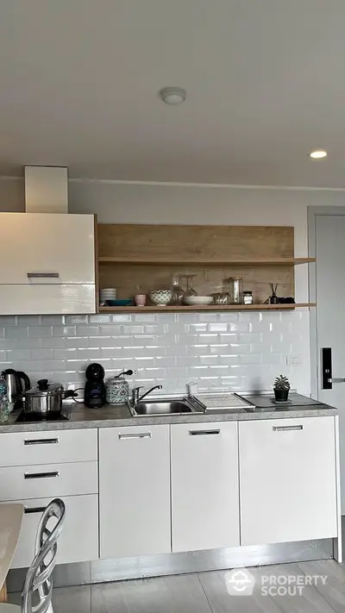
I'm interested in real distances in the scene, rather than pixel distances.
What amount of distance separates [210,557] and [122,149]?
2479mm

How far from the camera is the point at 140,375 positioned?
3334mm

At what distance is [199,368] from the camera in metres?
3.40

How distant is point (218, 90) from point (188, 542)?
7.93ft

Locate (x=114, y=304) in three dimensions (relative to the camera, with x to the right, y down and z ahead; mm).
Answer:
(-386, -11, 3143)

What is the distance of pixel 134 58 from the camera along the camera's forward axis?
1.74 meters

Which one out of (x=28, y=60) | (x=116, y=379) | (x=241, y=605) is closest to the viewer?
(x=28, y=60)

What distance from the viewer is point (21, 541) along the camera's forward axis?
2.61 m

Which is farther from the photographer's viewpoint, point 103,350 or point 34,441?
point 103,350

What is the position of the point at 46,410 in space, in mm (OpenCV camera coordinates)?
(-746, 617, 2803)

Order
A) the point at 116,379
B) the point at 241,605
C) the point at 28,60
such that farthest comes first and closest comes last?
the point at 116,379, the point at 241,605, the point at 28,60

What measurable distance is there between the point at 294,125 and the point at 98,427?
194 centimetres

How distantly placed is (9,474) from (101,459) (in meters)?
0.51

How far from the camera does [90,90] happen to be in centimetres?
199

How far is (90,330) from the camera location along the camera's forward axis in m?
3.28

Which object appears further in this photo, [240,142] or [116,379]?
[116,379]

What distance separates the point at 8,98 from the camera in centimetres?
205

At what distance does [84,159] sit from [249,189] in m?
1.25

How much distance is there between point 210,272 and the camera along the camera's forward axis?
3.45m

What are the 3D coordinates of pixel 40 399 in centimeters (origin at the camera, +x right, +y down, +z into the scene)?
(-77, 55, 279)

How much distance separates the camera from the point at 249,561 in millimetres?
2920

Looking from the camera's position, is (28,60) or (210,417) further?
(210,417)

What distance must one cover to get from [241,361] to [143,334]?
74 centimetres
